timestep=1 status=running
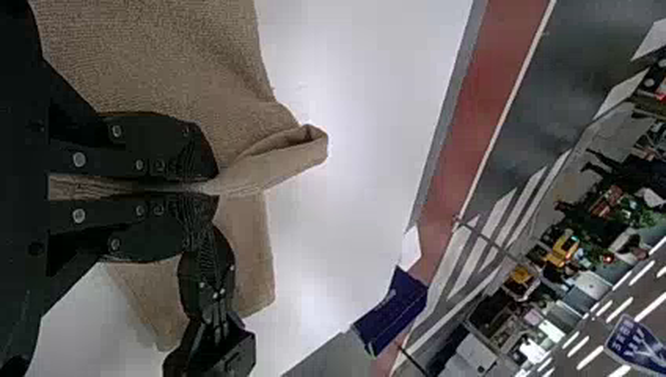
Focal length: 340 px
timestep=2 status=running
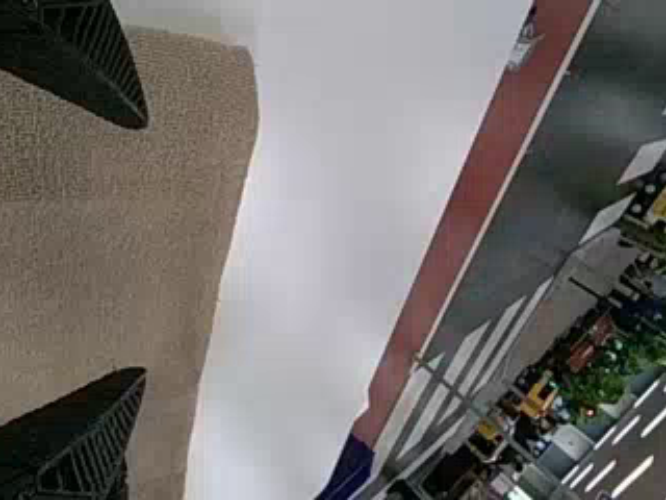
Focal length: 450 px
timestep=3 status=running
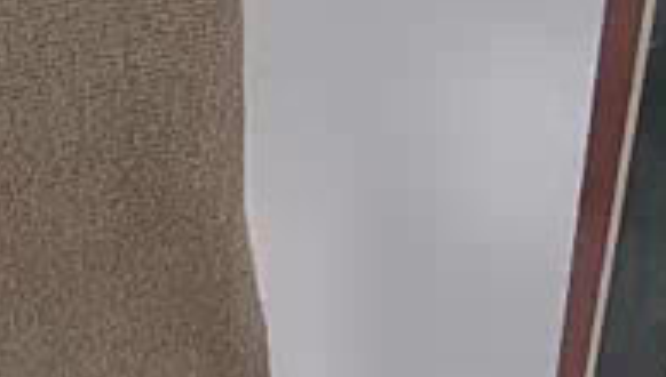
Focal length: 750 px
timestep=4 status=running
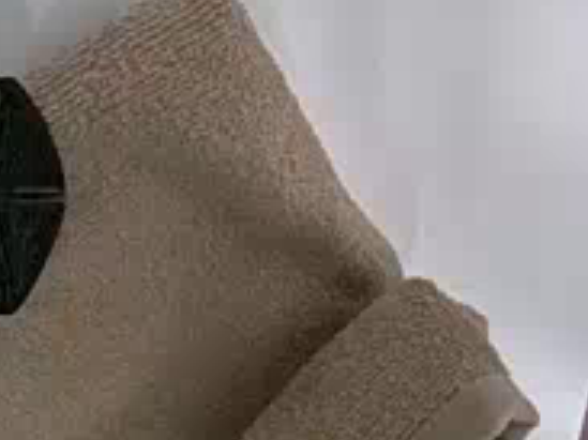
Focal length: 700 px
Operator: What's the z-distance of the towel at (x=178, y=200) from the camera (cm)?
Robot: Approx. 22 cm.
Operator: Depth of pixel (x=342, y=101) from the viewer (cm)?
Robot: Approx. 28 cm.
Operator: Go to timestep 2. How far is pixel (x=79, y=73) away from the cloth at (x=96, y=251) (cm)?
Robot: Approx. 14 cm.
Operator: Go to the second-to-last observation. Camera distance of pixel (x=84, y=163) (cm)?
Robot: Approx. 21 cm.
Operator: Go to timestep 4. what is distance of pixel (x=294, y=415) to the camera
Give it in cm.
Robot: Approx. 22 cm.
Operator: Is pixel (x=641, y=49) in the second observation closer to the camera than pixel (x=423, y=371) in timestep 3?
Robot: No.
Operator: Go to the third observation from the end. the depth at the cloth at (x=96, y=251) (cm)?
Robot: Approx. 26 cm.
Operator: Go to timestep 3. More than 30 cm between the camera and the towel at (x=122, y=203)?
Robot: No.
